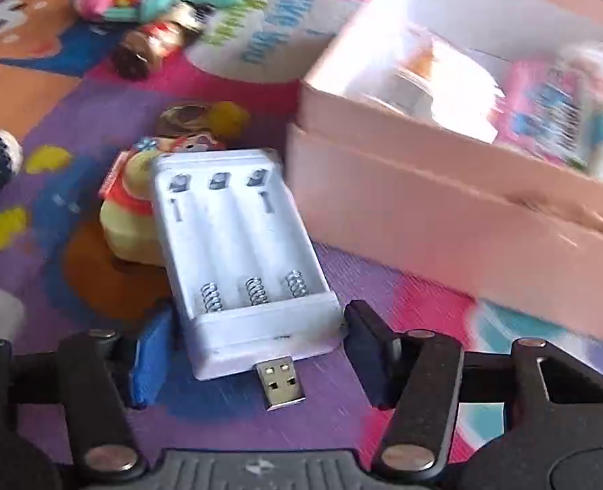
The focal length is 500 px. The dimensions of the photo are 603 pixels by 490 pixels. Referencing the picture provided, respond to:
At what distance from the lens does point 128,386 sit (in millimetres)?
93

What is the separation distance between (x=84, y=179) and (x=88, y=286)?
60 mm

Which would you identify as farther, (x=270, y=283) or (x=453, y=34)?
(x=453, y=34)

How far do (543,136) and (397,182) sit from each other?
0.288 ft

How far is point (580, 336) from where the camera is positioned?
177mm

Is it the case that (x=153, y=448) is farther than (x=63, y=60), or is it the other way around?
(x=63, y=60)

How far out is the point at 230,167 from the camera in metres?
0.151

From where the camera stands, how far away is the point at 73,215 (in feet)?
0.661

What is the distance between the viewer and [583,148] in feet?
0.633

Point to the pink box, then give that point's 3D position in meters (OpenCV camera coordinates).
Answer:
(522, 207), at (0.070, -0.010, 0.149)

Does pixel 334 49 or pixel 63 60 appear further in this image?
pixel 63 60

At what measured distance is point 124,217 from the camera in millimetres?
177

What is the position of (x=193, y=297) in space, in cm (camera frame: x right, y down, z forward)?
(-2.8, 1.4, 13.0)

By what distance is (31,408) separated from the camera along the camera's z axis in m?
0.138

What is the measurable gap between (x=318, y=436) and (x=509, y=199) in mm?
96

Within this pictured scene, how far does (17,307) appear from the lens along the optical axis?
17.2cm

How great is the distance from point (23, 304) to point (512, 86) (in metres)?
0.247

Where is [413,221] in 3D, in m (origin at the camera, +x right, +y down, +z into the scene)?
(0.039, -0.008, 0.173)
